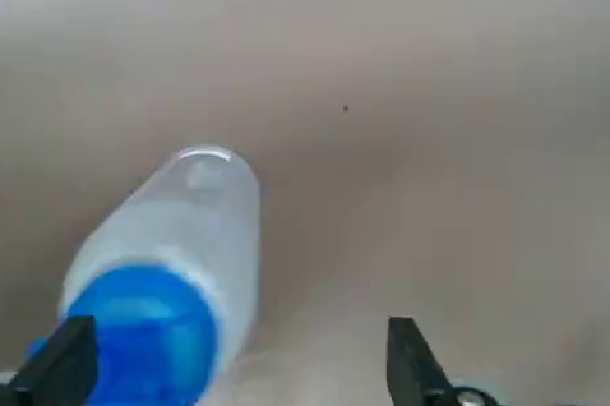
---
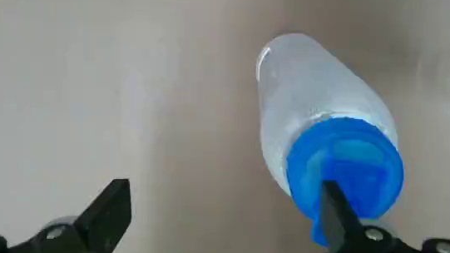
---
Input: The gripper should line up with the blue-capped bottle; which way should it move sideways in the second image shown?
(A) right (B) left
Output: A
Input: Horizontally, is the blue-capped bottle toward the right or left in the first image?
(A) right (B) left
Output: B
